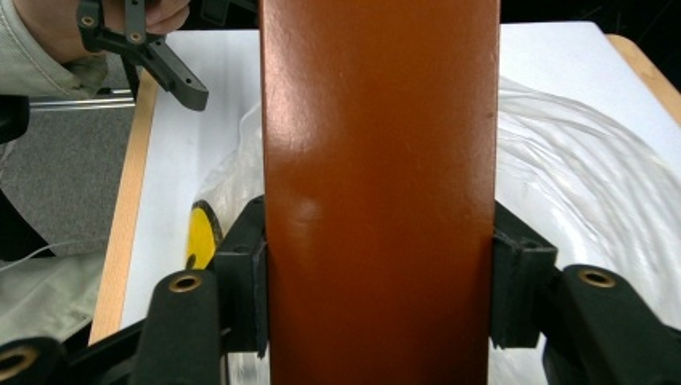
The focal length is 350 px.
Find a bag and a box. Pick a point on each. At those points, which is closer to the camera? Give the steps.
Bag: pixel (579, 161), depth: about 18.9 cm
Box: pixel (378, 193), depth: about 7.3 cm
Compare the depths: 7.3 < 18.9
Answer: box
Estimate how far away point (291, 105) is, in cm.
7.2
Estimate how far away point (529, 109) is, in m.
0.194
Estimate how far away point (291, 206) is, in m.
0.074
